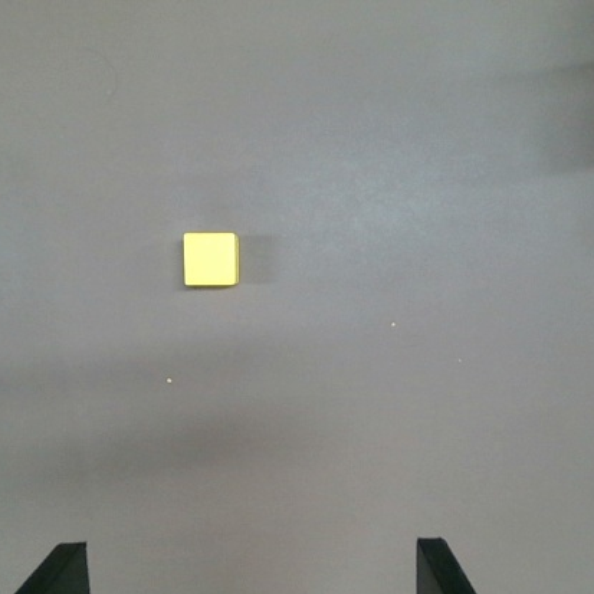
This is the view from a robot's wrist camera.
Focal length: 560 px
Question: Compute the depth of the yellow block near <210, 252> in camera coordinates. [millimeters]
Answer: ~542 millimetres.

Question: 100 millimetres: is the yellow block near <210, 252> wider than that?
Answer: Nope.

